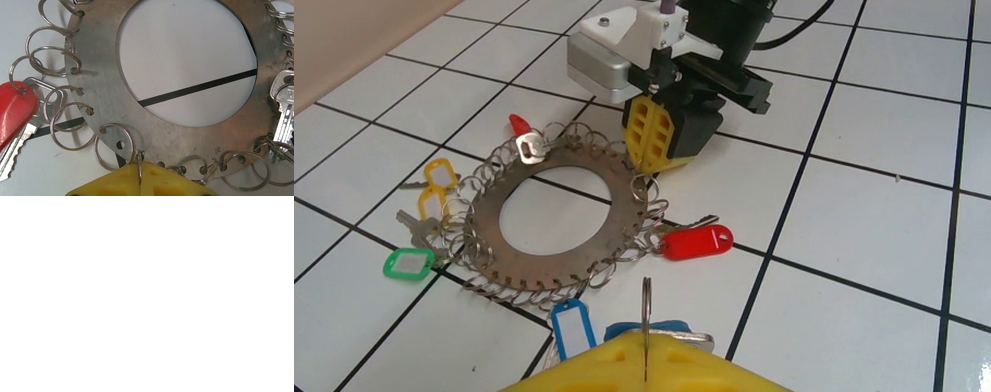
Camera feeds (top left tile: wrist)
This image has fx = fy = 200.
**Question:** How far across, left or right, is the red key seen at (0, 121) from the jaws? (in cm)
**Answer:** left 6.6cm

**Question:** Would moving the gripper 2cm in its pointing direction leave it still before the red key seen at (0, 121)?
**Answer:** no

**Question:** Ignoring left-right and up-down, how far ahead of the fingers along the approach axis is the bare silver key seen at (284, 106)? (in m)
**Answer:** 0.033m

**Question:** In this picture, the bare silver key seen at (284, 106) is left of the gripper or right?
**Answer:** right

